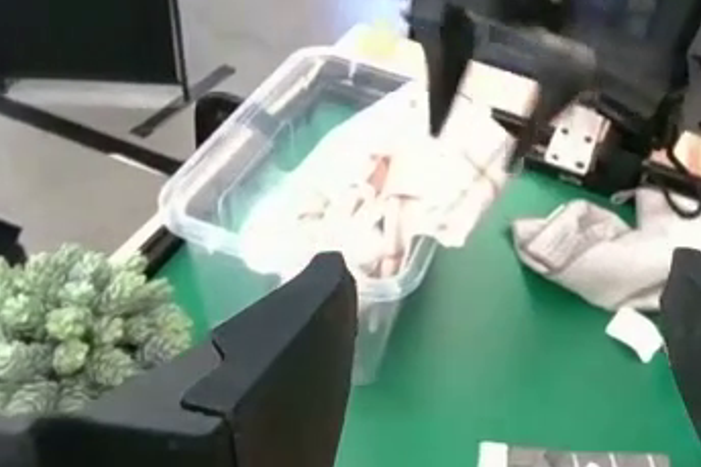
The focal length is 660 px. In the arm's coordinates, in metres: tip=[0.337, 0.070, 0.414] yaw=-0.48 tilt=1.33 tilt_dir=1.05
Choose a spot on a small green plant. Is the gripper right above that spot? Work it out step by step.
Small green plant: at (56, 317)
Going straight down, the gripper lands: below the image
Error right in the image ≈ -0.194 m
Error up in the image ≈ 0.175 m
Image right, in the arm's axes = (cos(yaw), sin(yaw)) = (cos(-0.48), sin(-0.48)) = (0.887, -0.462)
Image up, in the arm's axes = (-sin(yaw), cos(yaw)) = (0.462, 0.887)
Move = error right × image right + error up × image up = -0.194 × (0.887, -0.462) + 0.175 × (0.462, 0.887) = (-0.091, 0.245) m
New position = tip + move = (0.337, 0.070) + (-0.091, 0.245) = (0.246, 0.315) m
Distance to move = √((-0.091)² + 0.245²) = 0.261 m
Lined up (within 0.02 m)? 0.261 ≥ 0.02, so no
